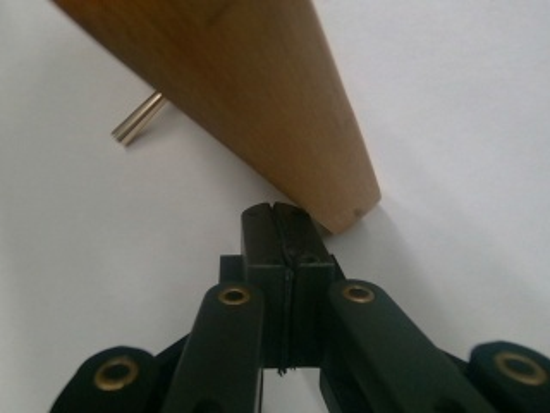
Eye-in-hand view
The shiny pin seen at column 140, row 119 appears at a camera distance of 16cm.
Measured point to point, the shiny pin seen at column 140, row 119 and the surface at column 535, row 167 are 16cm apart.
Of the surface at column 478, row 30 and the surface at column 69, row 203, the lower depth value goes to the surface at column 69, row 203.
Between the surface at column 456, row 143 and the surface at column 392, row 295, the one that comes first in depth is the surface at column 392, row 295.
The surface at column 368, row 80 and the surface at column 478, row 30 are 6cm apart.
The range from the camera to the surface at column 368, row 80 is 17cm.
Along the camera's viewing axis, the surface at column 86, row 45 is 18cm out.
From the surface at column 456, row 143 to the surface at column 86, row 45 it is 18cm.
